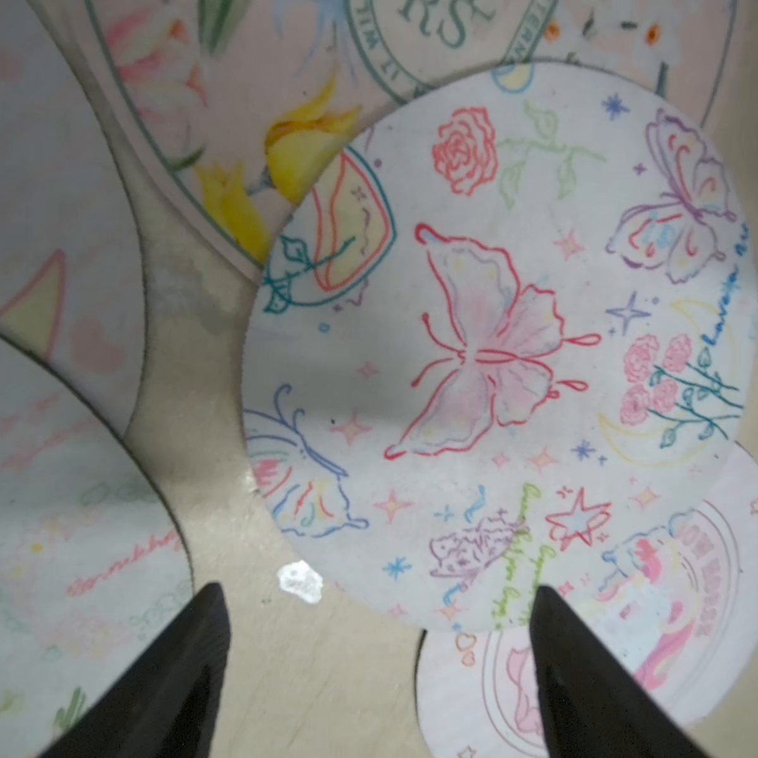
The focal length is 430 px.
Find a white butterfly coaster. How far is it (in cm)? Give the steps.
Location: (499, 345)
Endpoints: (442, 628), (559, 64)
Apparent span = sqrt((559 - 442)**2 + (628 - 64)**2) = 576 px
True span ~ 17.4 cm
Depth = focal length * true span / apparent span = 430 * 17.4 / 576 = 13.0 cm
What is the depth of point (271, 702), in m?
0.14
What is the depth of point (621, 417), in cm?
15.3
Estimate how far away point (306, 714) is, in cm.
15.0
